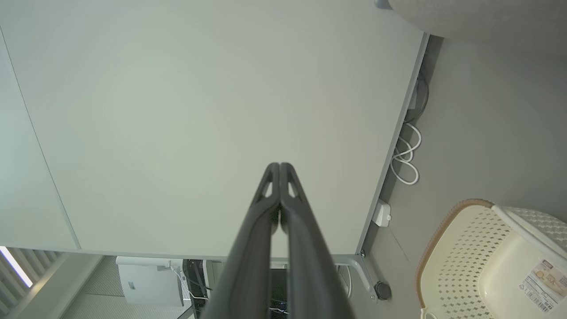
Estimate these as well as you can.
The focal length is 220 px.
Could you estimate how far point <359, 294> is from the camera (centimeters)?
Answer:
105.0 cm.
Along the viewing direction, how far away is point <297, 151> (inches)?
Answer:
28.6 in.
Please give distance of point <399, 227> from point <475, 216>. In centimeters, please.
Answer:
42.5 cm.
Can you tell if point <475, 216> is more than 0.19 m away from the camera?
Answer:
Yes.
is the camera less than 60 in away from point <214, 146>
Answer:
Yes.
